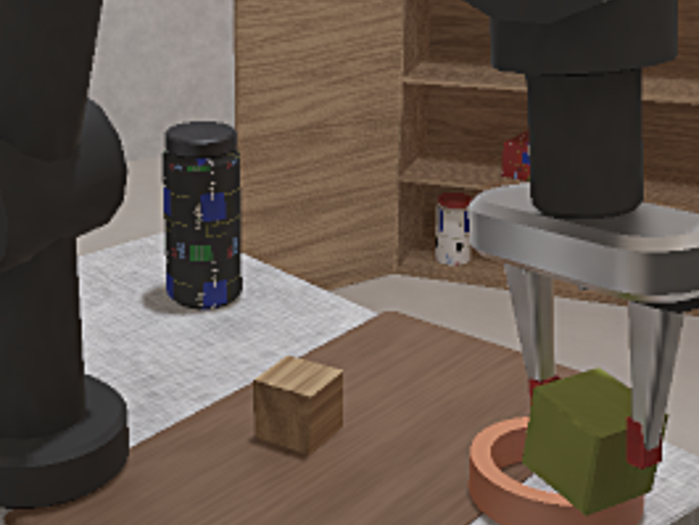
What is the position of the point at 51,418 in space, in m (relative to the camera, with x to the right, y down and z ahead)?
(-0.178, 0.094, 0.739)

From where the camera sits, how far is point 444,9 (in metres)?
2.711

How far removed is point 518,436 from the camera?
79.7cm

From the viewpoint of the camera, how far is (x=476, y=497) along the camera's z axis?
757 millimetres

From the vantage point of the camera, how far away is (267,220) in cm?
247.7

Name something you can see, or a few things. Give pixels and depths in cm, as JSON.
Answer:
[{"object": "cube", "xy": [584, 441], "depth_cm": 54.8}, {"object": "block", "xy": [299, 404], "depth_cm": 79.2}]

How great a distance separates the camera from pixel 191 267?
986 millimetres

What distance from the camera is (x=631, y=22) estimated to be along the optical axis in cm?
49.1

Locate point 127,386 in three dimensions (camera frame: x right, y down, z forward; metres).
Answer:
(-0.157, 0.089, 0.881)

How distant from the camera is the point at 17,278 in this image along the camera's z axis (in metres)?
0.698

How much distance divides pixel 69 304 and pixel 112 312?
0.268 meters

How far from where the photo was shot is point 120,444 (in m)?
0.762
